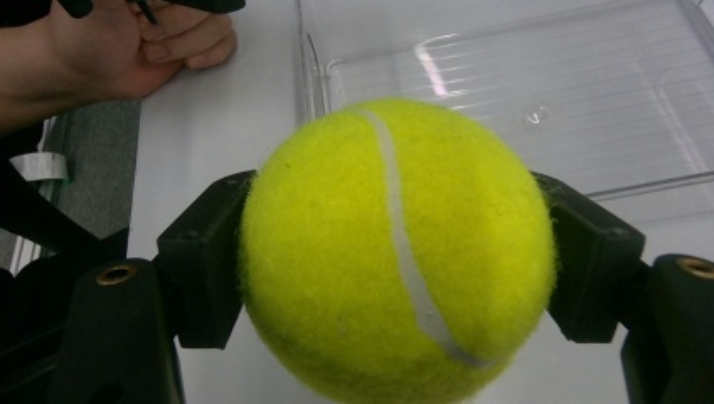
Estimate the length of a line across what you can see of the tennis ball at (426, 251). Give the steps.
Real size ≈ 6.4 cm
Edges: (241, 251), (553, 251)
Apparent size = 553 - 241 = 312 px
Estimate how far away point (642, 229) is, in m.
0.20
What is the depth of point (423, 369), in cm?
6.6
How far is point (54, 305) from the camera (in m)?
0.33
